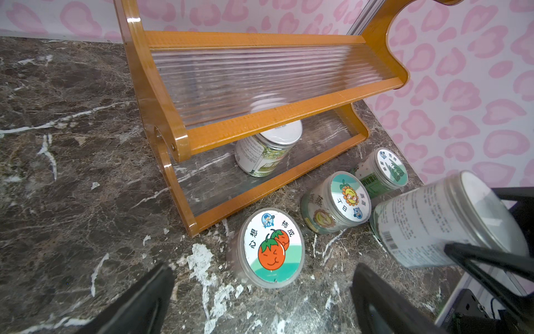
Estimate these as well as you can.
> How long is the sunflower jar at pixel (x=336, y=204), measured along its longest visible side?
Options: 8.8 in | 4.5 in
4.5 in
> I'm trying to figure out if the sunflower jar at pixel (x=336, y=204) or the leaf-sticker jar at pixel (x=381, y=173) is closer to the camera. Which?
Options: the sunflower jar | the leaf-sticker jar
the sunflower jar
